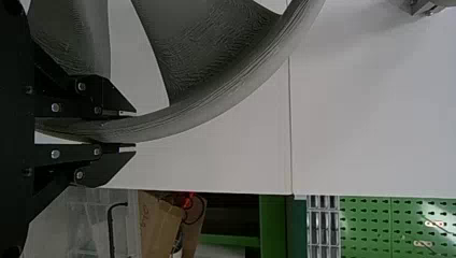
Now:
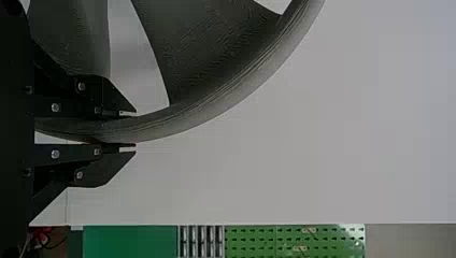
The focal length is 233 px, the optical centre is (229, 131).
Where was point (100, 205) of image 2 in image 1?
[328, 175]
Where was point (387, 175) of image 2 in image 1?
out of view
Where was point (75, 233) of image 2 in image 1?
[296, 204]
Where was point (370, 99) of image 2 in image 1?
out of view
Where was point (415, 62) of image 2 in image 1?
out of view
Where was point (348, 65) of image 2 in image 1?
out of view
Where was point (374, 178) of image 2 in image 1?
out of view
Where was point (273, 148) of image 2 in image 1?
out of view
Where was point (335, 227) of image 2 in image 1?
out of view
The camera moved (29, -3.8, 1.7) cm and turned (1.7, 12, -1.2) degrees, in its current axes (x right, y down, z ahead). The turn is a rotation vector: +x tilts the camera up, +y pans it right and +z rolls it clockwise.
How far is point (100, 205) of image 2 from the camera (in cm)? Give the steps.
In image 1: (328, 175)
Lens distortion: small
With the camera's turn undone = (328, 175) rotated by (-1.7, -12, 1.2) degrees = (274, 181)
Shift in x = 274 - 100 = 174 px
Pixels from centre = 274 - 229 = 45 px
Depth = (focal length · move right - pixels from centre · move ahead) / shift = (233 · 29 - 45 · 1.7) / 174 = (6757 - 76.5) / 174 = 6680.5 / 174 = 38.4 cm
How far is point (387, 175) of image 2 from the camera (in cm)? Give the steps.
In image 1: out of view, so can't triangulate
Depth ≈ 38.1 cm
